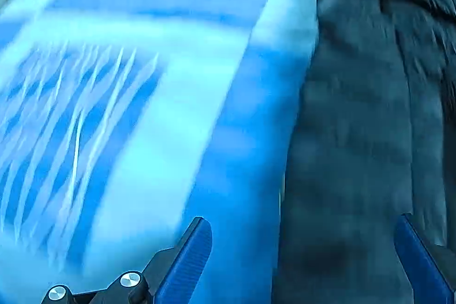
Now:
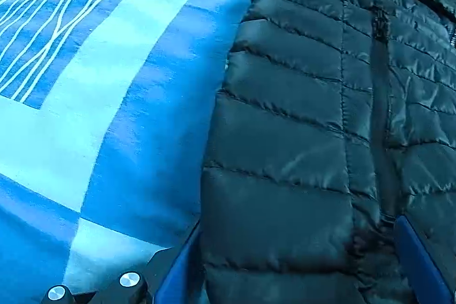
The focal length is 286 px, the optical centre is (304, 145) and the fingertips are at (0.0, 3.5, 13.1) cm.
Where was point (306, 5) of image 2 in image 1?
[366, 94]
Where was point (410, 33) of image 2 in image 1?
out of view
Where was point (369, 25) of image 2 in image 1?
[439, 108]
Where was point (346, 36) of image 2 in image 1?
[415, 134]
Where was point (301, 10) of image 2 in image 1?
[361, 104]
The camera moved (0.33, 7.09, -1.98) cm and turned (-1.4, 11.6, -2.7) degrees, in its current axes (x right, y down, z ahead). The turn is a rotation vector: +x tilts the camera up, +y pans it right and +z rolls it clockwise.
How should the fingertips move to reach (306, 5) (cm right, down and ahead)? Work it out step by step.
Same point in image 1: (366, 94)
Lens distortion: too large to triangulate
Estimated depth: about 19.8 cm
Right of the camera: about 0.2 cm
Down from the camera: about -10.6 cm
From the fingertips = (right, down, depth) - fingertips = (0.2, -10.6, 19.8) - (0.0, 3.5, 13.1) = (0.2, -14.1, 6.7) cm
Would the fingertips close on that exact spot? no
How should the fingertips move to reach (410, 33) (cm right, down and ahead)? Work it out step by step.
Same point in image 1: out of view, so can't triangulate
Estimated depth: about 23.5 cm
Right of the camera: about 9.8 cm
Down from the camera: about -10.3 cm
From the fingertips = (right, down, depth) - fingertips = (9.8, -10.3, 23.5) - (0.0, 3.5, 13.1) = (9.8, -13.8, 10.4) cm
Would the fingertips close on that exact spot? no
